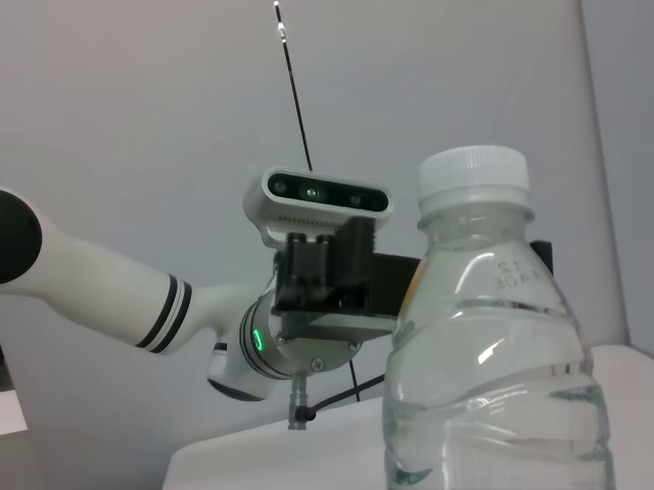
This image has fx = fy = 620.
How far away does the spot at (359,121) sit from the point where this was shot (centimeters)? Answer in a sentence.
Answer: Along the camera's viewing axis, the spot at (359,121) is 73.5cm out.
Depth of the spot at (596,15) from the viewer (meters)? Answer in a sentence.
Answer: Measured from the camera, the spot at (596,15) is 0.718m away.
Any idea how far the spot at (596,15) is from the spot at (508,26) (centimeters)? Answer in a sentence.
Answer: Taking depth into account, the spot at (596,15) and the spot at (508,26) are 9.7cm apart.
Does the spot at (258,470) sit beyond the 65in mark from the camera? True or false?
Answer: False.
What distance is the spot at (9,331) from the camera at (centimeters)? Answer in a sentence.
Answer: The z-distance from the camera to the spot at (9,331) is 70.7cm.
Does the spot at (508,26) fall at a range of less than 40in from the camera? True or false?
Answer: True.
